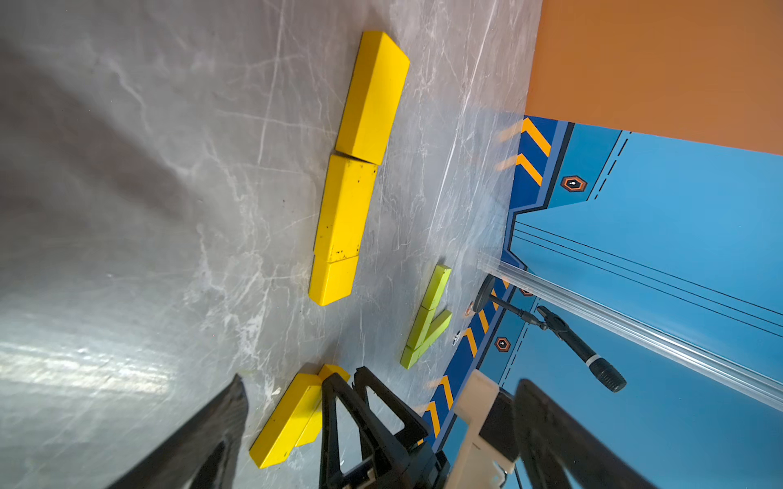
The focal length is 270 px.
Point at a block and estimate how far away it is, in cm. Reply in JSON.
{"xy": [381, 65], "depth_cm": 14.6}
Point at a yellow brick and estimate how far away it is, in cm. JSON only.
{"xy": [330, 280], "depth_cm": 17.7}
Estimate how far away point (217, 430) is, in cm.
7.4
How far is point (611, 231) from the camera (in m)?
0.583
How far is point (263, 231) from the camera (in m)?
0.141
